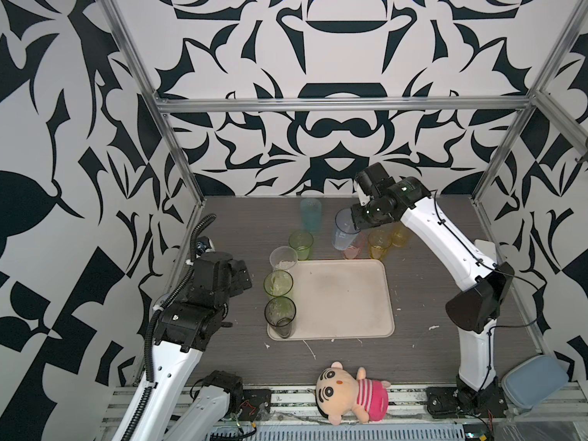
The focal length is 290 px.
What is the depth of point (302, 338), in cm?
85.6
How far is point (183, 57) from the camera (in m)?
0.859
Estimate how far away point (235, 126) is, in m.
1.040
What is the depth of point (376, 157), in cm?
114.1
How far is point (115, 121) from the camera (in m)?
0.800
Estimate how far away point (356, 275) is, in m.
1.012
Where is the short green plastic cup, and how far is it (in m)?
(302, 242), 1.071 m
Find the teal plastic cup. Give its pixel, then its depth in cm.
(310, 209), 108.9 cm
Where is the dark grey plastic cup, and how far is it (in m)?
(280, 316), 0.873 m
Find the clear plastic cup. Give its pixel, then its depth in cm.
(281, 257), 90.6 cm
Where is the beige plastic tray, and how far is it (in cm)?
(336, 300), 93.6 cm
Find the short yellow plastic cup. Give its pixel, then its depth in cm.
(377, 243), 105.9 cm
